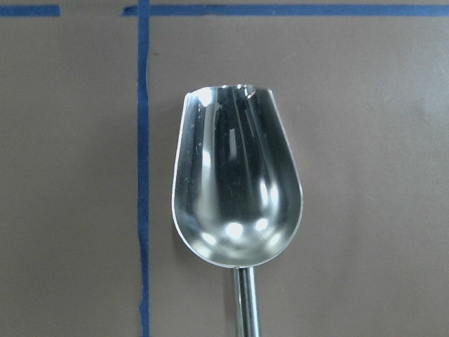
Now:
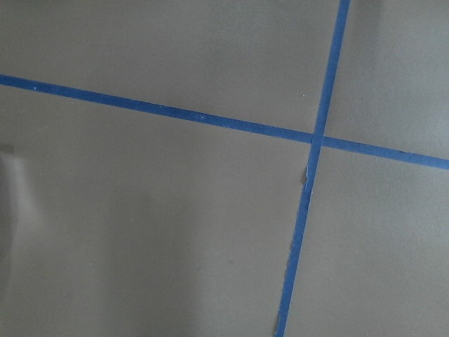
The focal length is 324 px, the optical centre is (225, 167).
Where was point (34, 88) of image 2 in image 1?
[272, 15]
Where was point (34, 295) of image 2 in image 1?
[315, 247]
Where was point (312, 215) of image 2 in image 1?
out of view
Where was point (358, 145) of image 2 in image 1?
out of view
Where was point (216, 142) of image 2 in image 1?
out of view
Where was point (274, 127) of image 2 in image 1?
out of view
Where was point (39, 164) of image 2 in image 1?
[293, 98]
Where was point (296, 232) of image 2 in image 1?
out of view
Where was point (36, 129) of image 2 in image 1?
[282, 60]
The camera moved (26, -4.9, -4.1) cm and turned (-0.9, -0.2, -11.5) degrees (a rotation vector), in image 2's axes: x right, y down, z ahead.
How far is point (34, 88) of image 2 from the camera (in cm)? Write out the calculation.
Same point in image 1: (272, 15)
Lens distortion: small
Without the rotation = (272, 15) rotated by (0.9, 0.2, 11.5) degrees = (304, 21)
Parallax in x = 304 − 34 = 270 px
Pixels from centre = 304 − 225 = 79 px
Depth = (focal length × move right − pixels from centre × move ahead) / parallax = (324 × 26 − 79 × (-4.1)) / 270 = (8424 − (-323.9)) / 270 = 8747.9 / 270 = 32.4 cm
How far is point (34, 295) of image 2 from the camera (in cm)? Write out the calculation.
Same point in image 1: (315, 247)
Lens distortion: small
Without the rotation = (315, 247) rotated by (0.9, 0.2, 11.5) degrees = (299, 258)
Parallax in x = 299 − 34 = 265 px
Pixels from centre = 299 − 225 = 74 px
Depth = (focal length × move right − pixels from centre × move ahead) / parallax = (324 × 26 − 74 × (-4.1)) / 265 = (8424 − (-303.4)) / 265 = 8727.4 / 265 = 32.9 cm
